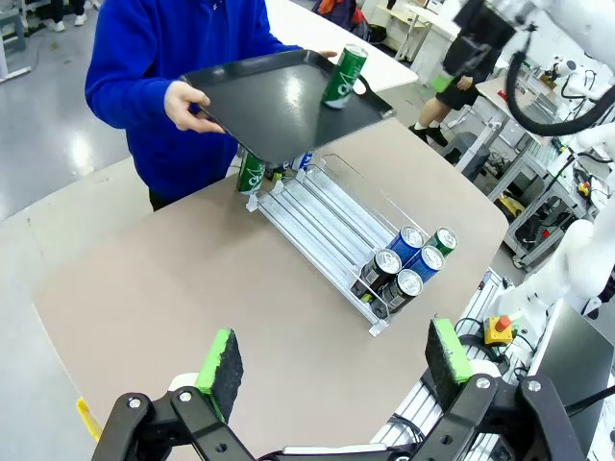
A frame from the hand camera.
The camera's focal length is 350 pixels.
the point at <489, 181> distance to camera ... 264 cm
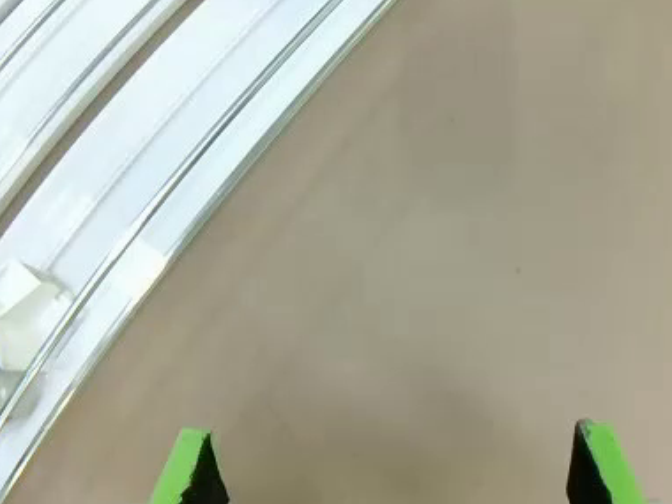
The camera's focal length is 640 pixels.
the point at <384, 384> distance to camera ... 25 cm
